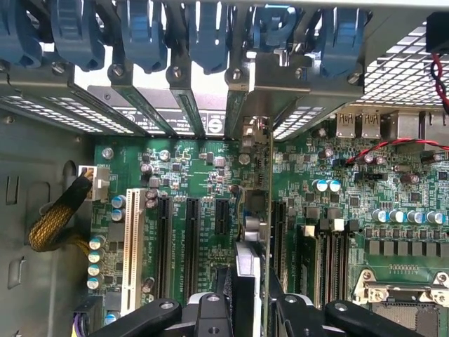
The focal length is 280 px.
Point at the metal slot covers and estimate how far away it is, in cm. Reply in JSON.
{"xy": [186, 106], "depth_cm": 12.0}
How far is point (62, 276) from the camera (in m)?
0.179
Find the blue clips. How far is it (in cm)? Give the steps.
Location: (144, 34)
Edges: (123, 38), (159, 33)
Size in the image = sqrt((159 - 123)**2 + (38 - 33)**2) = 36 px
Actual size ~ 1.1 cm
Distance = focal length * actual size / size in the image = 280 * 1.1 / 36 = 8.6 cm
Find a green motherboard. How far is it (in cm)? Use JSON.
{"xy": [203, 169], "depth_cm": 20.4}
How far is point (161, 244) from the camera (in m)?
0.198
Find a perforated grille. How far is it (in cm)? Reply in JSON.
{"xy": [400, 66], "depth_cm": 11.7}
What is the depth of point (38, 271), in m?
0.157
